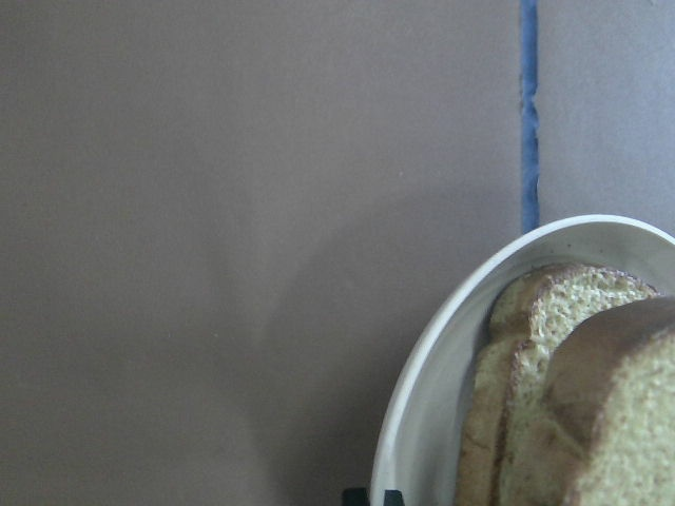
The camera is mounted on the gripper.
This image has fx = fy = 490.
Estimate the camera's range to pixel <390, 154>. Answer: about 20.9 centimeters
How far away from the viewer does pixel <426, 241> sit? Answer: about 21.1 centimeters
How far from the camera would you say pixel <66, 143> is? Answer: about 17.2 centimeters
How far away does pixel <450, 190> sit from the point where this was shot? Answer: about 21.7 centimeters
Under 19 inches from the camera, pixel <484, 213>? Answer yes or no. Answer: yes
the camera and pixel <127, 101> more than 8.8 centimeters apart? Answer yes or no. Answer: yes
